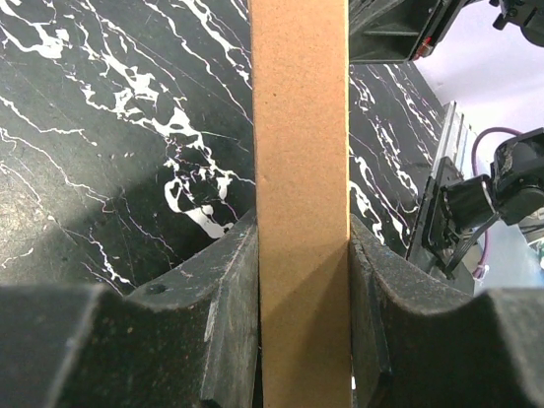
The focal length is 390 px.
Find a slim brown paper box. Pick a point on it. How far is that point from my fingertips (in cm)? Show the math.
Where the fingertips would meet: at (303, 223), depth ~ 14.9 cm
Slim brown paper box: at (299, 4), depth ~ 10.9 cm
Forward = object depth - fingertip depth = 10.9 - 14.9 = -4.0 cm
Right of the fingertips ~ -0.1 cm
Down from the fingertips ~ -6.7 cm
Distance = sqrt(forward**2 + right**2 + down**2) = sqrt((-4.0)**2 + (-0.1)**2 + (-6.7)**2) = 7.8 cm
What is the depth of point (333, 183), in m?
0.116
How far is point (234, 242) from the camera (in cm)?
10.9
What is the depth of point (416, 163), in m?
0.514
